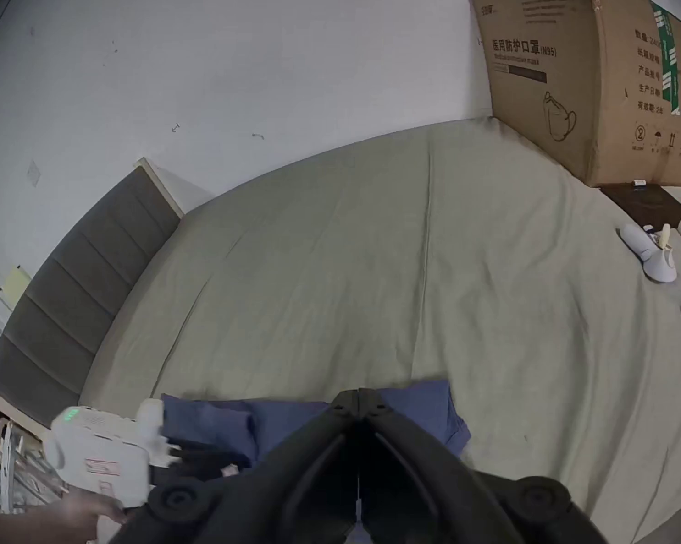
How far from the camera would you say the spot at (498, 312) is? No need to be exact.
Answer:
0.29 m.
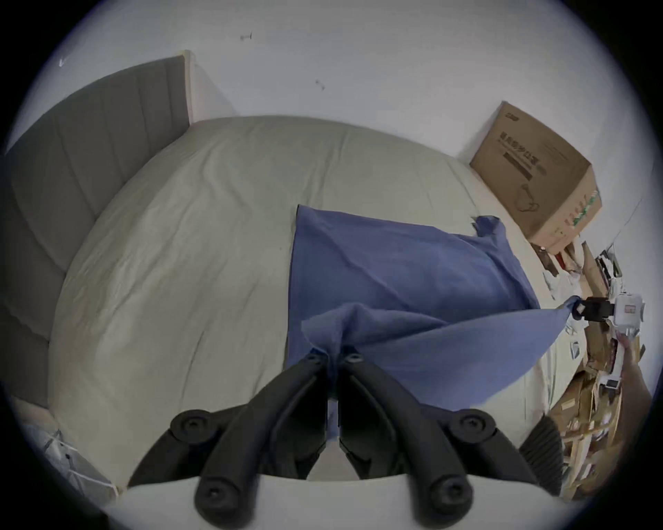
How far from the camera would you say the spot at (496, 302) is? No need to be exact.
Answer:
0.31 m.
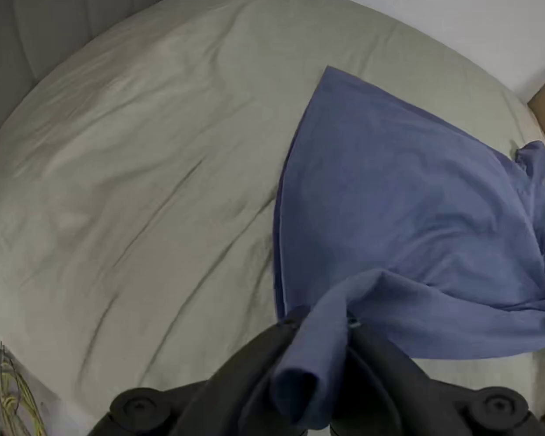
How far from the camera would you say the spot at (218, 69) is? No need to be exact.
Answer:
0.33 m.
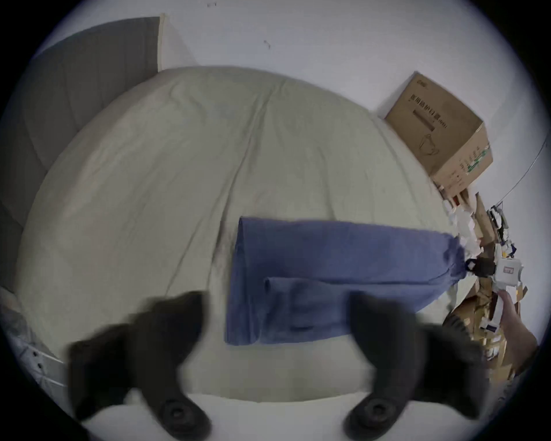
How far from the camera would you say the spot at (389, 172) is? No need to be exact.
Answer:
0.40 m.
